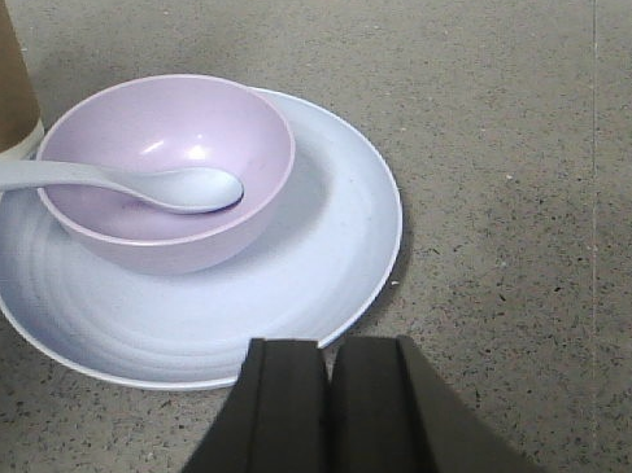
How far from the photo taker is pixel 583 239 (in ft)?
1.28

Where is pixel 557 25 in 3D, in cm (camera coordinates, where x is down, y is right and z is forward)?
(-18.4, 21.0, 55.2)

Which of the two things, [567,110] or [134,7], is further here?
[134,7]

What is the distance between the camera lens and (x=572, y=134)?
454 millimetres

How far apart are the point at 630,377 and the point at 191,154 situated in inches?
10.86

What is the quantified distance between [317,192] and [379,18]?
0.23 metres

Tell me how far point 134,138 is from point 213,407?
17.2 centimetres

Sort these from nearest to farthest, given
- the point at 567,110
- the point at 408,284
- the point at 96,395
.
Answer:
the point at 96,395 < the point at 408,284 < the point at 567,110

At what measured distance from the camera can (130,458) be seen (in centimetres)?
29.1

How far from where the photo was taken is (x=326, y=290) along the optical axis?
0.35 metres

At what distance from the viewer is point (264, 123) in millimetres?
373

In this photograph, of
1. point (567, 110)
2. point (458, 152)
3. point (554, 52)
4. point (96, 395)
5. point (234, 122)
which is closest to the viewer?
point (96, 395)

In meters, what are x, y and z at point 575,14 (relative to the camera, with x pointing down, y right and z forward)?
(-0.198, 0.231, 0.564)

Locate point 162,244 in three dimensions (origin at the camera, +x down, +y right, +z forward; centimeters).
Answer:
(0.3, -6.9, 29.4)

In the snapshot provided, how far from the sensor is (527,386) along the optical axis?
1.056 ft

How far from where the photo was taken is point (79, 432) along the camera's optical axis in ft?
0.98

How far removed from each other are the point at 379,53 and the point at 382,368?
0.45 metres

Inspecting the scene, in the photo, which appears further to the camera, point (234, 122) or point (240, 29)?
point (240, 29)

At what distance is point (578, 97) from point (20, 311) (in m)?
0.41

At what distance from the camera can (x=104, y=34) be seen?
20.44 inches

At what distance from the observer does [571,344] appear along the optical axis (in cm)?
34.0

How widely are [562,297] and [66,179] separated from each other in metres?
0.27

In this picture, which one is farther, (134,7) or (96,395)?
(134,7)
